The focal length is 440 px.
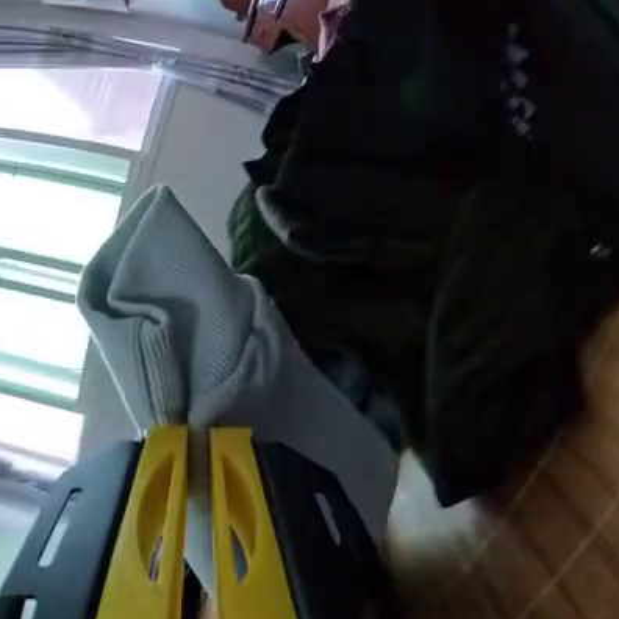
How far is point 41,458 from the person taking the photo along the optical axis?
2315 millimetres

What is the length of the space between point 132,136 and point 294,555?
7.725 feet

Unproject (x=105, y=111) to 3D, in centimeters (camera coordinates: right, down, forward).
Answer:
(-93.4, -104.9, 199.0)

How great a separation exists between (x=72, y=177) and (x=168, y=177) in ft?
1.70

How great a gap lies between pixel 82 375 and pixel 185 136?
139.4 centimetres

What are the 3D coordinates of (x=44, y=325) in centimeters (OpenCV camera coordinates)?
(-149.1, 1.8, 220.9)

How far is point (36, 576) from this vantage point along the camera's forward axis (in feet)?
0.18

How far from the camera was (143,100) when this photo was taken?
6.642 feet

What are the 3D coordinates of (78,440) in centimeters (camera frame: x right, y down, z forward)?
(-138.6, 73.4, 229.0)

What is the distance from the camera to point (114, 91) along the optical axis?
1.97 metres

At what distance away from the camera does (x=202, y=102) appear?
2.06 meters

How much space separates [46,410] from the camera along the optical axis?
2278 millimetres

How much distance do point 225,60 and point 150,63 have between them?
33.4 cm

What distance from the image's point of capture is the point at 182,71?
1.91 metres

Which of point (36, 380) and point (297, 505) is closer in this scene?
point (297, 505)

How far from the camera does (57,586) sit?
55 millimetres

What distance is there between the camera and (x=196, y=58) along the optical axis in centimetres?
189.5

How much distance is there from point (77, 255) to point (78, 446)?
1.13 meters

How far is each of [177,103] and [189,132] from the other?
0.506 ft
